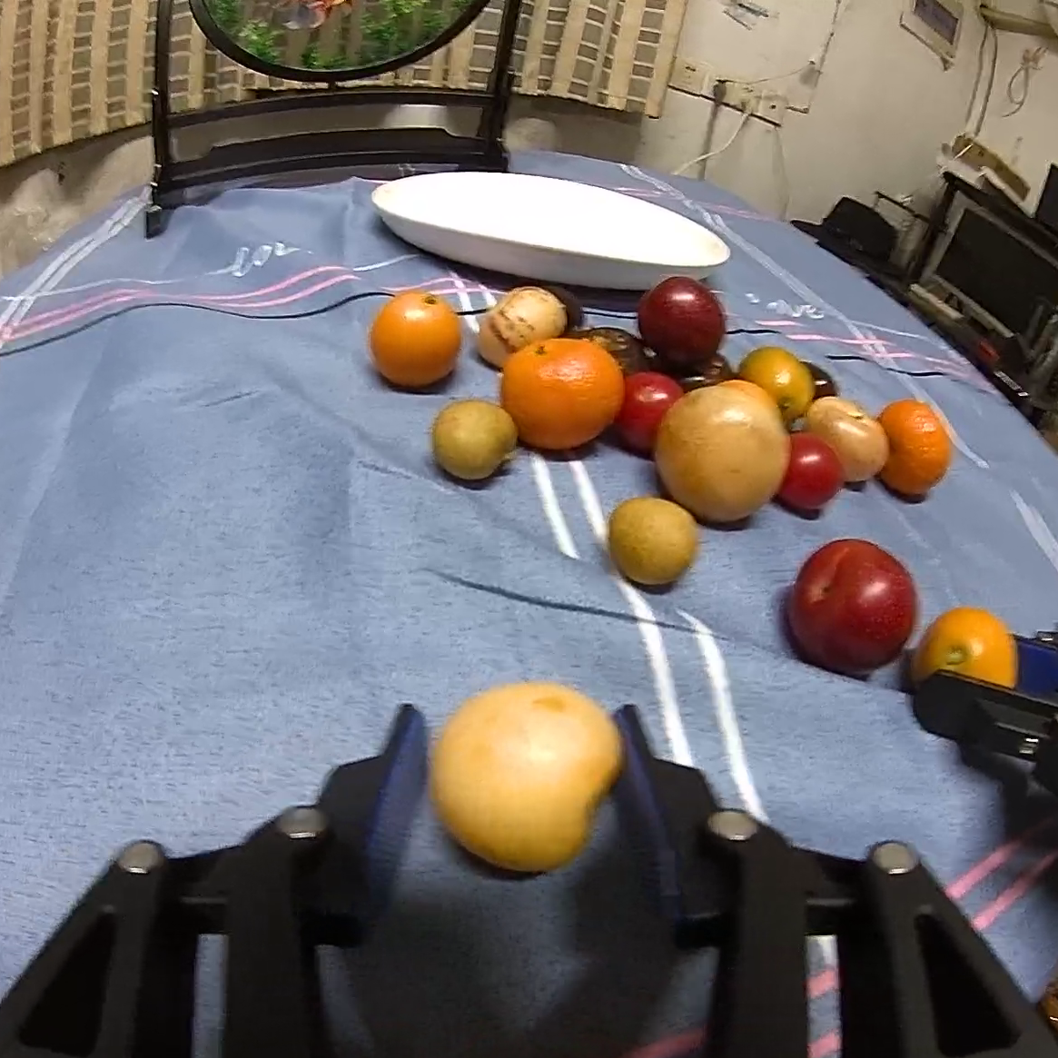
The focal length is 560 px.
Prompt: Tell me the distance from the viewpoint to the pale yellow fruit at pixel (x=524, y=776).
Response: I'd estimate 3.8 in.

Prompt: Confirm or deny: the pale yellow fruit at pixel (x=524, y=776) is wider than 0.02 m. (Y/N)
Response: Y

